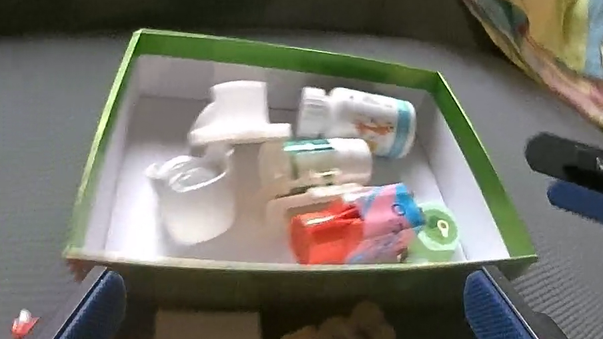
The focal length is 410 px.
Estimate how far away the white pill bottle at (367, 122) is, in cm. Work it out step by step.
True span ≈ 10.0 cm
Edges: (298, 109), (415, 132)
Span in pixels = √((415 − 298)² + (132 − 109)²) = 119 px
Depth = focal length × true span / span in pixels = 410 × 10.0 / 119 = 34.5 cm
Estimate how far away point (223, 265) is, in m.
0.184
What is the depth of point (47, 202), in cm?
25.2
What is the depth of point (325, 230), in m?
0.241
